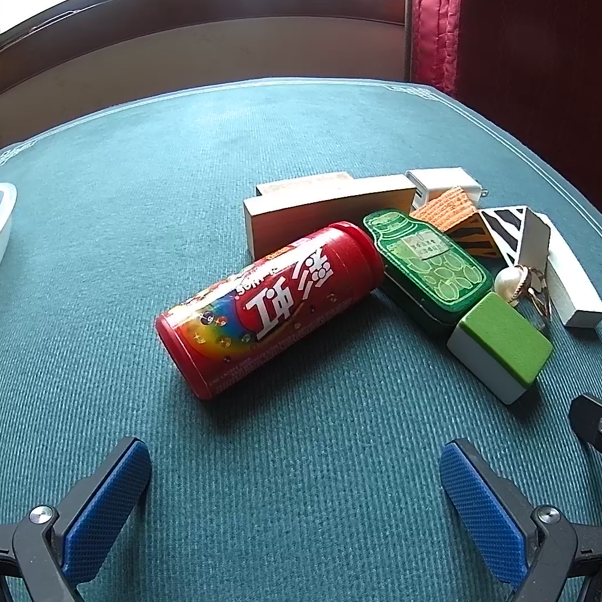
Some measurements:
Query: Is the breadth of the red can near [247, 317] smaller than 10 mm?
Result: no
